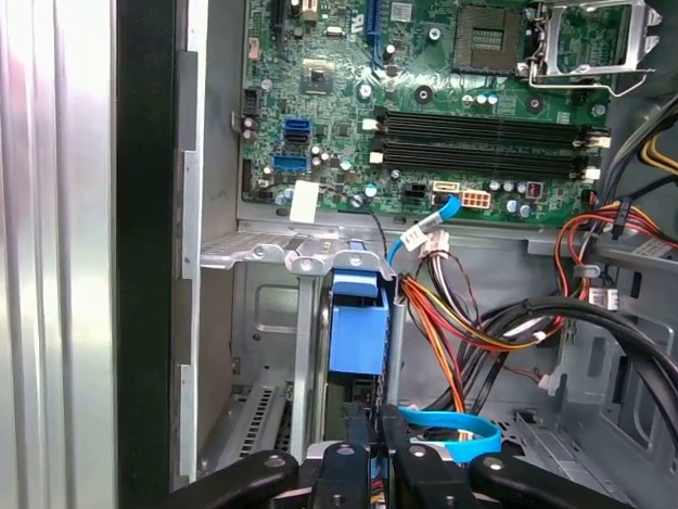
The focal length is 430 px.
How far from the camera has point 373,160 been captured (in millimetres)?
273

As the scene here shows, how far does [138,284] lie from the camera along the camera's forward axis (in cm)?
14.6

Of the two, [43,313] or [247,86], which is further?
[43,313]

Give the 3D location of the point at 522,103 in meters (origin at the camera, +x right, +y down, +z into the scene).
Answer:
(0.123, -0.101, 0.287)

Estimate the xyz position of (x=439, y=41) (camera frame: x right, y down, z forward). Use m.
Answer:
(0.067, -0.140, 0.283)

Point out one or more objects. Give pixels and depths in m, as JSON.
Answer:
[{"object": "disk", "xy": [358, 336], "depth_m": 0.165}]

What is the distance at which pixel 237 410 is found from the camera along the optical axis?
0.297 m

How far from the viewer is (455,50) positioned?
0.282 metres

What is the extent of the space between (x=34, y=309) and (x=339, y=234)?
9.60 inches

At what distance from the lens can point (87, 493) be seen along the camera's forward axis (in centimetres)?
34.9

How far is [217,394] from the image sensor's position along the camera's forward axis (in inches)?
10.54

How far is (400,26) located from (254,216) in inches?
6.34

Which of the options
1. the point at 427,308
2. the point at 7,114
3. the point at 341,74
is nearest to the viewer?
the point at 427,308

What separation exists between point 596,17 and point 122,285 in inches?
12.68

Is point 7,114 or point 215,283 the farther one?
point 7,114

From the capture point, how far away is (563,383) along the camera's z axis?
28.0 cm

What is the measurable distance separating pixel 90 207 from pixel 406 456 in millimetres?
303

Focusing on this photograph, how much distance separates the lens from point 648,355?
0.217 m
